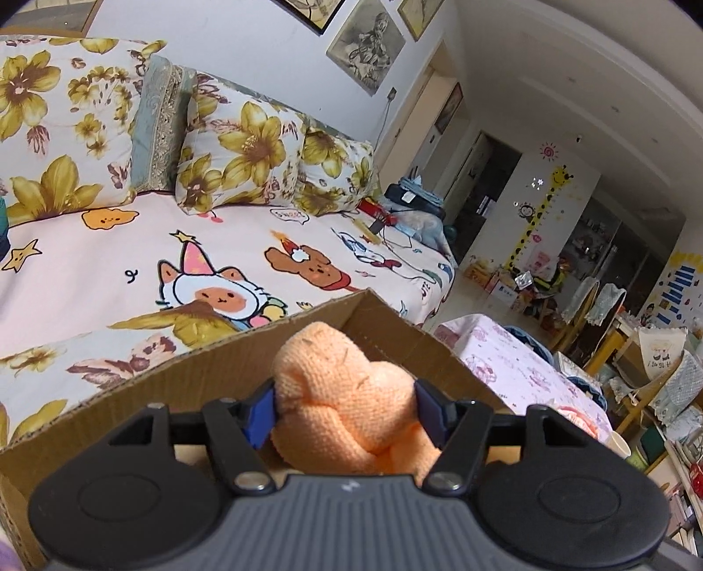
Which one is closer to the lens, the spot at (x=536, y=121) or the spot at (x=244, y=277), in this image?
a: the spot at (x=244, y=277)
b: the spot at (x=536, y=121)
a
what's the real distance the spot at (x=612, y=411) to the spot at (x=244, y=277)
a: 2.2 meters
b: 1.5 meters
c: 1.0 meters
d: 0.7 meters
a
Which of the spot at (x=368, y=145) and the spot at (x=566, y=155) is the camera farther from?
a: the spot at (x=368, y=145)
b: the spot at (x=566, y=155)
b
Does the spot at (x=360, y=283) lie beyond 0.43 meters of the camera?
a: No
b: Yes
b
